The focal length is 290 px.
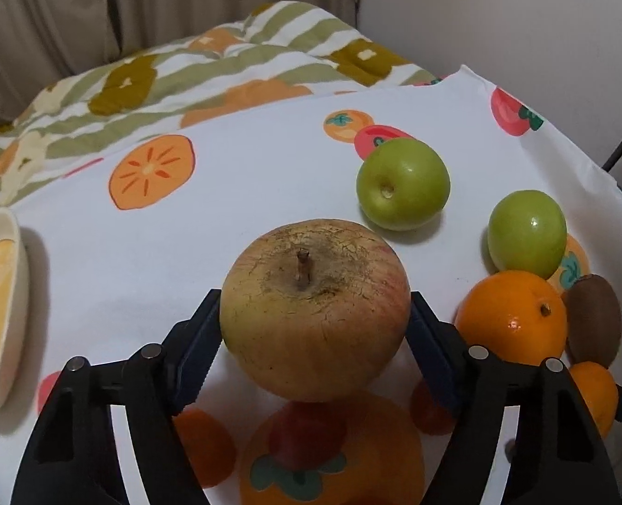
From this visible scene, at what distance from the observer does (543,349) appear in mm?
85

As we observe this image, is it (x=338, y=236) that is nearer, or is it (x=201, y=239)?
(x=338, y=236)

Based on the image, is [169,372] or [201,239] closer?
[169,372]

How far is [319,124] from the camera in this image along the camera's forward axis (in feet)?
0.731

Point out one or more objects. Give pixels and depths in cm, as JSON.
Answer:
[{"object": "tabletop", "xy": [271, 177], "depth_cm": 19.2}, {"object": "large apple", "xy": [313, 307], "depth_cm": 8.4}]

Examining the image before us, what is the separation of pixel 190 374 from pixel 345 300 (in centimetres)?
5.4

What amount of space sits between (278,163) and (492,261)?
15.8 cm

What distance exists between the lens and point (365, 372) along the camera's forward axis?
3.42 inches

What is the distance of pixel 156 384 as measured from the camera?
0.066 metres

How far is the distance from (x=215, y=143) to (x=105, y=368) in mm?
191

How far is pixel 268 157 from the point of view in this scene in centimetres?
20.2

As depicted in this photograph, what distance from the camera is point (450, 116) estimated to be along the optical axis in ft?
0.768

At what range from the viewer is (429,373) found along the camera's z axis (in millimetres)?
81

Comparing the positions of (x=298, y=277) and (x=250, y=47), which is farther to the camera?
(x=250, y=47)

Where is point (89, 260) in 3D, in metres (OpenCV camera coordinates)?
(-0.156, 0.011, 0.158)

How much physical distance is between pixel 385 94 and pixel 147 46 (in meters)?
1.141

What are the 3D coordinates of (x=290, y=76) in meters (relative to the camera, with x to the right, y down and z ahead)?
(-0.049, -0.393, 0.554)

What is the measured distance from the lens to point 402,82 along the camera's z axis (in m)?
0.522
